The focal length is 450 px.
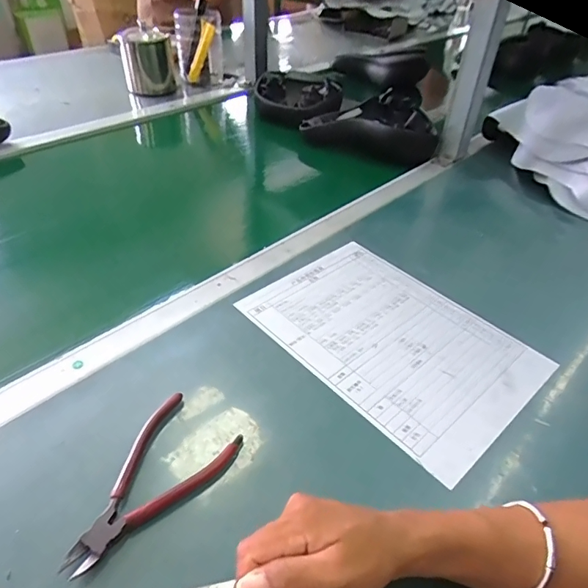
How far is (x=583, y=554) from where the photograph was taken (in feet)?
0.91

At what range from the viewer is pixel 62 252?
1.26 m

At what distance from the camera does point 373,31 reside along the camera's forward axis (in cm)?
155.3

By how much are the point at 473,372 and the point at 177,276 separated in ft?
3.63

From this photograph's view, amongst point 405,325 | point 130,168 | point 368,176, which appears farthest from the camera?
point 130,168

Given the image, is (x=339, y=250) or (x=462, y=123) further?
(x=462, y=123)

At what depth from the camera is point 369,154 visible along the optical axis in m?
0.86

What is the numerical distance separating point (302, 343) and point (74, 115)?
79.4 cm

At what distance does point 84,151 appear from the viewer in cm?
115.1

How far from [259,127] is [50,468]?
87.0cm

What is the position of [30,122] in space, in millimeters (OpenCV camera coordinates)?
(-551, -356, 966)

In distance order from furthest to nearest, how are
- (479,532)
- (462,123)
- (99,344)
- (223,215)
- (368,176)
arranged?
1. (223,215)
2. (368,176)
3. (462,123)
4. (99,344)
5. (479,532)

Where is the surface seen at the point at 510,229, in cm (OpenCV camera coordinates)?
(39.0, -11.5, 82.2)

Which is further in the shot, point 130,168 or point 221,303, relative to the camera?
point 130,168

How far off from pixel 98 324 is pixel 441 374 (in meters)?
1.18

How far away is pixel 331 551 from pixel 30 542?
0.724 ft

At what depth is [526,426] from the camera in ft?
1.39

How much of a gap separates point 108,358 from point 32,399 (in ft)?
0.25

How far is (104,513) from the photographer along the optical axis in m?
0.33

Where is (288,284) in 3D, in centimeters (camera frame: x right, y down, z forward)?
(-0.7, -1.1, 56.3)

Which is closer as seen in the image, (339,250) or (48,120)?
(339,250)

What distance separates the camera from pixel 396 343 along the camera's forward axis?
0.50 meters

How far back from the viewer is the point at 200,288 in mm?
541
